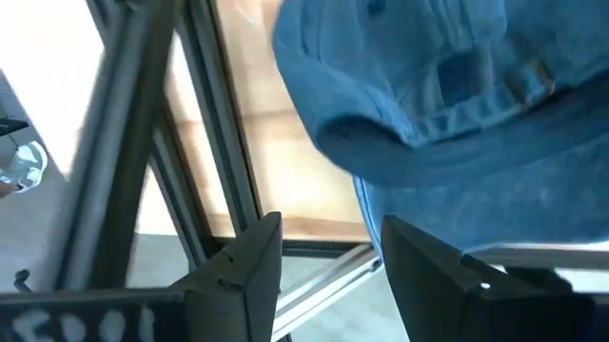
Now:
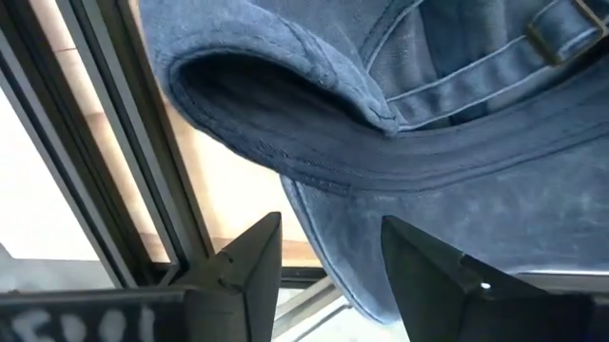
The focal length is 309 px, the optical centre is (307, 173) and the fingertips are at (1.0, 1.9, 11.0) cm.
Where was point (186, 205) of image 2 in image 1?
[249, 189]
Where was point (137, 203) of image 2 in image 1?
[209, 189]
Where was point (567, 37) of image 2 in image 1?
[531, 88]
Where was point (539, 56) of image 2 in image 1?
[513, 97]
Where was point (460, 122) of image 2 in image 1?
[461, 137]
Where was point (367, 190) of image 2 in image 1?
[398, 185]
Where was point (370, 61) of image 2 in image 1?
[400, 95]
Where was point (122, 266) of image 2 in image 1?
[195, 239]
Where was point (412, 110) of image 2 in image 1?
[427, 129]
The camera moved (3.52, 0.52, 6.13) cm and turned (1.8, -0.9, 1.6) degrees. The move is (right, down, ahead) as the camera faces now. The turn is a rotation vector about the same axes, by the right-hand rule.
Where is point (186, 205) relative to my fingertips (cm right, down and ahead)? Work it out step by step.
Same point in image 1: (249, 189)
Lens distortion: small
Without the rotation = (249, 189) rotated by (-1.8, 0.9, -1.6) degrees = (254, 200)
Parallax in x = 254 − 186 = 68 px
Pixels from centre = 254 − 307 = -53 px
Depth = (focal length × move right − pixels from centre × move ahead) ÷ parallax = (309 × 3.52 − (-53) × 6.13) ÷ 68 = (1087.68 − (-324.89)) ÷ 68 = 1412.57 ÷ 68 = 20.8 cm
Right of the camera = (x − centre x) × depth ÷ focal length = (186 − 307) × 20.8 ÷ 309 = -8.1 cm
Down from the camera = (y − centre y) × depth ÷ focal length = (205 − 173) × 20.8 ÷ 309 = 2.2 cm
Offset = (right, down, depth) − fingertips = (-8.1, 2.2, 20.8) − (1.0, 1.9, 11.0) = (-9.1, 0.3, 9.8) cm
Would the fingertips close on that exact spot? no
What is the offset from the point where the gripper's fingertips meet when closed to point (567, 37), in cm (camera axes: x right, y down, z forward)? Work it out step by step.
Same point in image 1: (531, 88)
Lens distortion: small
Without the rotation = (531, 88) rotated by (-1.8, 0.9, -1.6) degrees = (534, 91)
Parallax in y = 91 − 37 = 54 px
Pixels from centre = 91 − 173 = -82 px
Depth = (focal length × move down − pixels from centre × move ahead) ÷ parallax = (309 × 0.52 − (-82) × 6.13) ÷ 54 = (160.68 − (-502.66)) ÷ 54 = 663.34 ÷ 54 = 12.3 cm
Right of the camera ≈ 10.5 cm
Down from the camera ≈ -5.5 cm
Offset = (right, down, depth) − fingertips = (10.5, -5.5, 12.3) − (1.0, 1.9, 11.0) = (9.5, -7.4, 1.3) cm
Would the fingertips close on that exact spot? no
